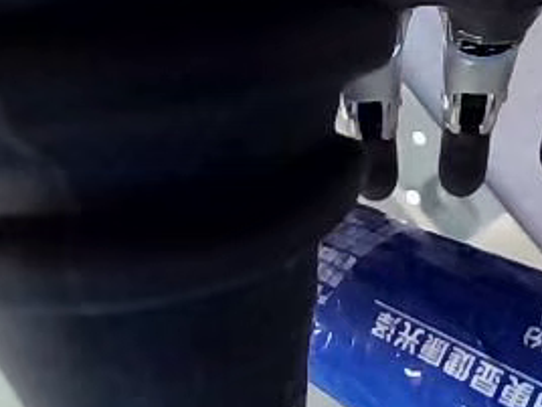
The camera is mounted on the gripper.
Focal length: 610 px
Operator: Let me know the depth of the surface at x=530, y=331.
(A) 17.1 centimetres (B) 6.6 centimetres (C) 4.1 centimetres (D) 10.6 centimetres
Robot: D
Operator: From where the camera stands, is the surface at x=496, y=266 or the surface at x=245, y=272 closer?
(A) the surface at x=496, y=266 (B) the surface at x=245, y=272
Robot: B
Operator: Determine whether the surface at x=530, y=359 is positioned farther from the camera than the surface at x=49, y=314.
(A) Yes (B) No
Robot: A
